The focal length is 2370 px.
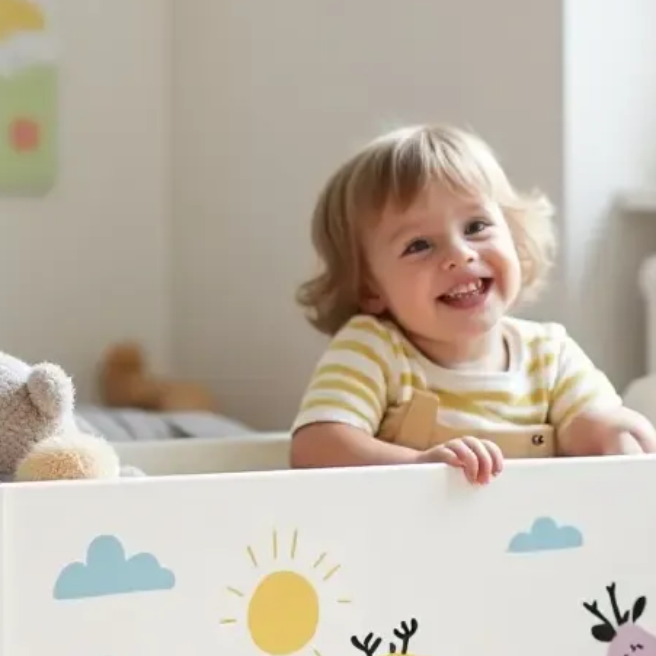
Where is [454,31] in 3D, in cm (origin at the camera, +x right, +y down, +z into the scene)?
(16, -37, 297)

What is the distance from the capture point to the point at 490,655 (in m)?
2.17

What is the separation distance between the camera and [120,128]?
11.1 feet

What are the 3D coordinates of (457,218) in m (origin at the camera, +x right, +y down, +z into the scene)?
(0.13, -0.11, 2.36)

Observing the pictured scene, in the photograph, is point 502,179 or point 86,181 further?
point 86,181

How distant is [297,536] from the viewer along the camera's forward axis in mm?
2103

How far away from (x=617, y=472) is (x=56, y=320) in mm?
1315

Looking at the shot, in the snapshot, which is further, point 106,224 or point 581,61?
point 106,224

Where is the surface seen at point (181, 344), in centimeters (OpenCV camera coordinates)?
(-21, 2, 344)

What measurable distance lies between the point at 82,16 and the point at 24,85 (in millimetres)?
143

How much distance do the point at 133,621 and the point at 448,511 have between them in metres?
0.31

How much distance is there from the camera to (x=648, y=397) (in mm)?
2635

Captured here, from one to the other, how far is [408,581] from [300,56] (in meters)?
1.24

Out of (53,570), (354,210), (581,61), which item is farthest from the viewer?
(581,61)

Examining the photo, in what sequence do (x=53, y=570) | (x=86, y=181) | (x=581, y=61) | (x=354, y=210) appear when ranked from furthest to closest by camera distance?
1. (x=86, y=181)
2. (x=581, y=61)
3. (x=354, y=210)
4. (x=53, y=570)

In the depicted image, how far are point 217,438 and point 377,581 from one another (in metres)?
0.56

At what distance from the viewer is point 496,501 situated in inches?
85.7

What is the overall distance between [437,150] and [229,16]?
3.38 feet

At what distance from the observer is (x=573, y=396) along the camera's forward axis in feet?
7.98

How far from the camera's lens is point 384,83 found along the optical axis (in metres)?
3.09

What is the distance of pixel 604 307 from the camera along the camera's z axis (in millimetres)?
2885

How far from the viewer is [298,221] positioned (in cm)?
322

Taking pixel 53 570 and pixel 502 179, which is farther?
pixel 502 179
